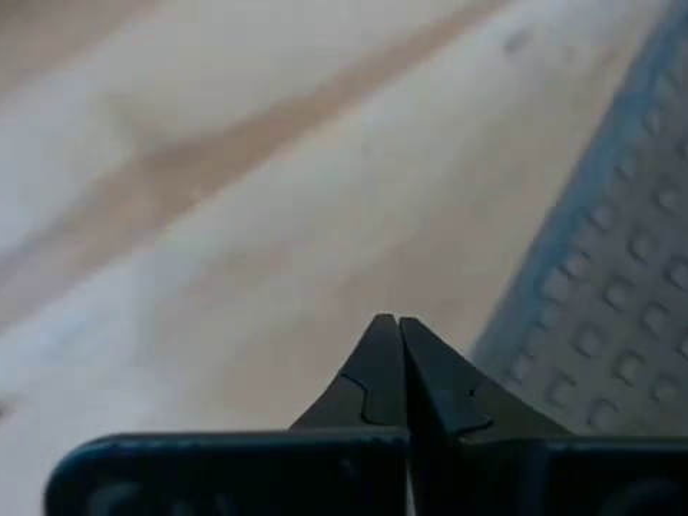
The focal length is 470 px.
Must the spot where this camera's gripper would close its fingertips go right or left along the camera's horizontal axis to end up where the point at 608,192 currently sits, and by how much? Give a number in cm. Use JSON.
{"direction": "right", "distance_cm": 7.0}

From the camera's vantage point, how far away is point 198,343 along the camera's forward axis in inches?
5.54

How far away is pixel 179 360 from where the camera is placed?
0.140 meters

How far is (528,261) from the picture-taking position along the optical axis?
0.482ft

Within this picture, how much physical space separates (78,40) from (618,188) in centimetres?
17.2

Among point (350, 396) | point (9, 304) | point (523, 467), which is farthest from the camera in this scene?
point (9, 304)

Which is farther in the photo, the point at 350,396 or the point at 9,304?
the point at 9,304

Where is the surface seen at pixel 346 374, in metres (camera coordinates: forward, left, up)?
(0.075, 0.000, -0.019)

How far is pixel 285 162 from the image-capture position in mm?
144

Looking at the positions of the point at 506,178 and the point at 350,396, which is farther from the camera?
the point at 506,178

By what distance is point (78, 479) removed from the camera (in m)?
0.036

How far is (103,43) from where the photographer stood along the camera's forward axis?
0.141 meters

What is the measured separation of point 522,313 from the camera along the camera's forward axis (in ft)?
0.471

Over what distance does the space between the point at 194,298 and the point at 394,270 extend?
0.202 ft

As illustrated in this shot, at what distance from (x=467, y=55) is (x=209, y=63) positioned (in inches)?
3.21

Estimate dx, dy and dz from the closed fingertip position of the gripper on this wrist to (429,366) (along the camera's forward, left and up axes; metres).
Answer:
(-0.030, 0.000, 0.001)

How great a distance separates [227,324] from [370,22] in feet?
0.343

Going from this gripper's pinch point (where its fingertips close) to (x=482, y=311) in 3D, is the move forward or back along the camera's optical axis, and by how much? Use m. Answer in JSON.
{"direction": "forward", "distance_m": 0.037}

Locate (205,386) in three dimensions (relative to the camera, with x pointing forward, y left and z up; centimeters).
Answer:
(14.0, 4.1, -3.8)

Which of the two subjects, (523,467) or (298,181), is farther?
(298,181)

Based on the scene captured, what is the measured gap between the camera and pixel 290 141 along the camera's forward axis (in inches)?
5.68

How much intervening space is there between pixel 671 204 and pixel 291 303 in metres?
0.126

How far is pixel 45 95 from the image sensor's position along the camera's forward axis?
0.140 metres

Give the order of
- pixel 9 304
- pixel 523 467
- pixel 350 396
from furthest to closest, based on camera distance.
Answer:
pixel 9 304, pixel 350 396, pixel 523 467

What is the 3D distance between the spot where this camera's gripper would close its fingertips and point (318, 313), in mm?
41

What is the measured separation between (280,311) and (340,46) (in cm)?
8.5

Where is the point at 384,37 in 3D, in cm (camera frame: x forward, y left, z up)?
(14.7, -1.3, 7.0)
